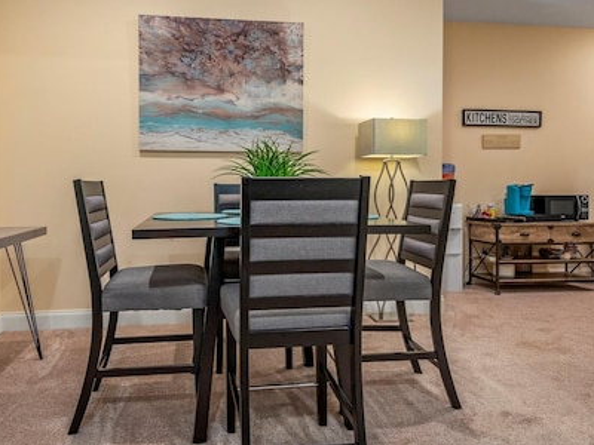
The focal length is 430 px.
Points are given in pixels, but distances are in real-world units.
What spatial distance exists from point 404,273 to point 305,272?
2.99 feet

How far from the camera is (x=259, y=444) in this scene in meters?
1.73

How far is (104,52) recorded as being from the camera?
282 centimetres

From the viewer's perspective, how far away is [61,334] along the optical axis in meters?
2.80

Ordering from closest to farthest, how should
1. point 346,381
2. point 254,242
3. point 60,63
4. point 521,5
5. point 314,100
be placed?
1. point 254,242
2. point 346,381
3. point 60,63
4. point 314,100
5. point 521,5

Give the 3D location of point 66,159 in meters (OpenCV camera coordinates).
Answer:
(-1.65, -0.45, 2.83)

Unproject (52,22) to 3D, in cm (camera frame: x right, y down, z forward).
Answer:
(-173, -142, 271)

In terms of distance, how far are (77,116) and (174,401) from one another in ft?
6.68

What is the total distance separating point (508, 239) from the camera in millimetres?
4434

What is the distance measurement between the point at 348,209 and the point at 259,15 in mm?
2402

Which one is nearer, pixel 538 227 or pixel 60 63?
pixel 60 63

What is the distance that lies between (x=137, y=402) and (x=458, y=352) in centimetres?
190

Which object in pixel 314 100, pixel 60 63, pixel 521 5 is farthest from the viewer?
pixel 521 5

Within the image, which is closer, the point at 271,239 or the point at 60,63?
the point at 271,239

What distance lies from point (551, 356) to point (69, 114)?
11.3 ft

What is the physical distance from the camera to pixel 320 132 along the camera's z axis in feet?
11.0

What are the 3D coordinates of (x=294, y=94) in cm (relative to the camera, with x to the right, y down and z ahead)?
(-3, -99, 325)

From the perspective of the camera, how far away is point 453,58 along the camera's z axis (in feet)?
15.7

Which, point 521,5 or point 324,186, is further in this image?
point 521,5

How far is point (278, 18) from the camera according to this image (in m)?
3.19

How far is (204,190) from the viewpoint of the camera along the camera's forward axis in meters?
3.11

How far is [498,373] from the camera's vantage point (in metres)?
2.57

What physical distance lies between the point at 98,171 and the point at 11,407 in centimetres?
161
